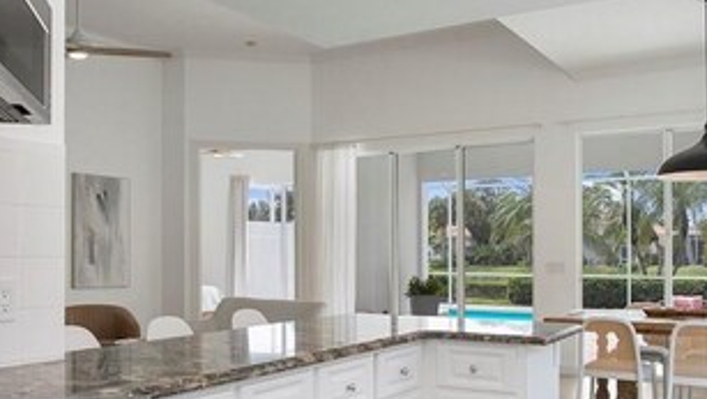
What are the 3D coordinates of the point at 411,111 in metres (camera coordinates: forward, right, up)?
(7.36, 0.61, 0.89)

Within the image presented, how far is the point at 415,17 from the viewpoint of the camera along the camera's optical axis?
387cm

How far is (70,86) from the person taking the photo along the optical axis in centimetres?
655

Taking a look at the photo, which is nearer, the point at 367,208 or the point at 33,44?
the point at 33,44

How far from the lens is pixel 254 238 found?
8644 mm

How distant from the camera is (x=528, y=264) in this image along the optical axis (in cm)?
718

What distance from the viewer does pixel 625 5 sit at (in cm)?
483

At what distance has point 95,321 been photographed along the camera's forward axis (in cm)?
626

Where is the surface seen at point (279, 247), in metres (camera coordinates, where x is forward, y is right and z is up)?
(8.85, -0.89, -0.61)

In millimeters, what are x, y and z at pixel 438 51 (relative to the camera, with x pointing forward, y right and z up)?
(7201, 875, 1469)

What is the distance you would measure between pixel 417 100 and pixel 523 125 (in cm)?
116

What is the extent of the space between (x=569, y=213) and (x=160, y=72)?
14.0 ft

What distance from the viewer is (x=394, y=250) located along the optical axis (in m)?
8.13

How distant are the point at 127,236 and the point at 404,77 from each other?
3167 millimetres

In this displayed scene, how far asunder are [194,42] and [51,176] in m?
4.76

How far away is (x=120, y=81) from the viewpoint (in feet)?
23.0

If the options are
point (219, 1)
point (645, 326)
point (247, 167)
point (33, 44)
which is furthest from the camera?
point (247, 167)

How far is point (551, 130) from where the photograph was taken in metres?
6.63

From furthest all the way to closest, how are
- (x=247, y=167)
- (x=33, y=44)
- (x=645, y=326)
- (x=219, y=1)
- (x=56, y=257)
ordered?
(x=247, y=167) → (x=645, y=326) → (x=219, y=1) → (x=56, y=257) → (x=33, y=44)

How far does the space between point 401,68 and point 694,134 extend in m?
2.93

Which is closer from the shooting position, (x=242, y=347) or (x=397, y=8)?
(x=242, y=347)

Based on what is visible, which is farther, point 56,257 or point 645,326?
point 645,326

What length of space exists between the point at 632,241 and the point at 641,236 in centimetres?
9
